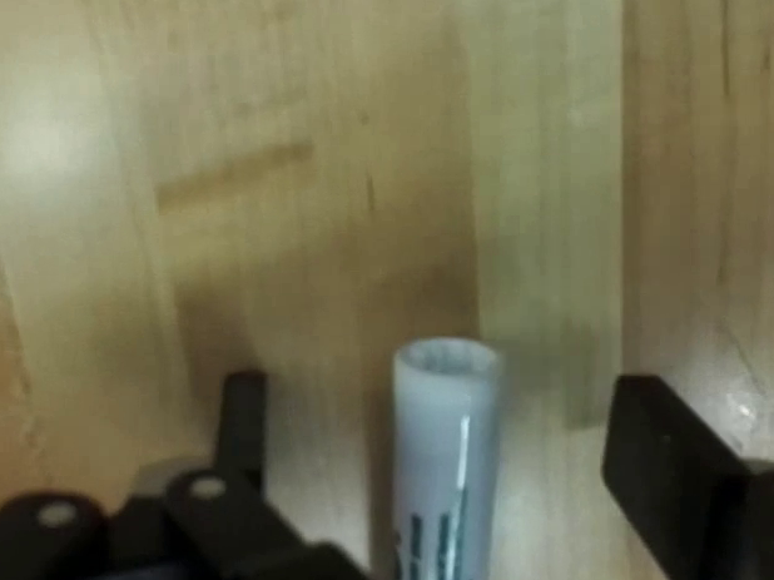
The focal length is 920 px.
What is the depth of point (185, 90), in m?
0.147
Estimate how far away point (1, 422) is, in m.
0.161
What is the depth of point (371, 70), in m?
0.148
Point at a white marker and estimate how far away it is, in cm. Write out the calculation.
Location: (448, 367)
Edges: (393, 487), (495, 487)
Apparent size = 495 - 393 = 102 px
True size ≈ 1.7 cm
Distance = focal length · true size / apparent size = 920 · 1.7 / 102 = 15.3 cm
